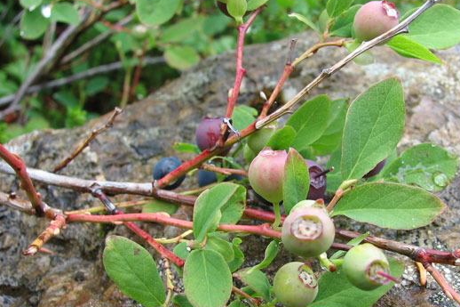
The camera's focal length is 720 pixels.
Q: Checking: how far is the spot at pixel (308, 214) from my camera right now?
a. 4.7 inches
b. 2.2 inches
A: a
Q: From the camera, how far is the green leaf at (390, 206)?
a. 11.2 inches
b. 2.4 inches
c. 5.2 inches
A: c
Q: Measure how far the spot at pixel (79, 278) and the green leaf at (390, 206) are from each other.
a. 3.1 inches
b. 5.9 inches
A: a
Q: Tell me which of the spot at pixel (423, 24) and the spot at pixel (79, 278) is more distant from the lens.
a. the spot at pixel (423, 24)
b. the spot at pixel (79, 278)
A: b
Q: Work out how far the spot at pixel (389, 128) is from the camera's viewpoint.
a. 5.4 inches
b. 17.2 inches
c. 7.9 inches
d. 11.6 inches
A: a
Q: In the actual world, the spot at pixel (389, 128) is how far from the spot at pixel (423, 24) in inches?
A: 1.1 inches
